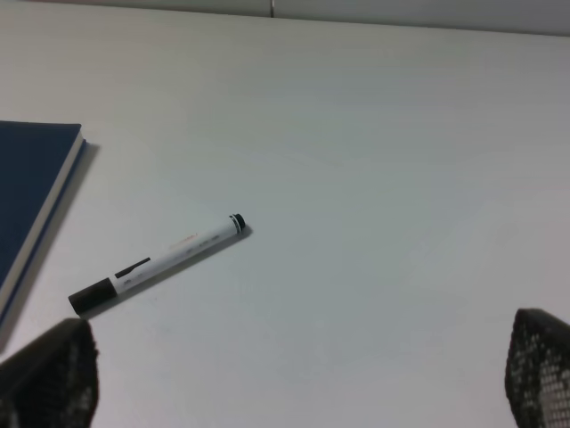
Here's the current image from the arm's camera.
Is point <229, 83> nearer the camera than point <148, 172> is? No
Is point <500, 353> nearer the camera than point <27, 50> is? Yes
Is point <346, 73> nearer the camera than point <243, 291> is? No
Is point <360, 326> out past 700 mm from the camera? No
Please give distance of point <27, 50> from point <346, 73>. 364 mm
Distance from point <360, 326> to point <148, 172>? 238 mm
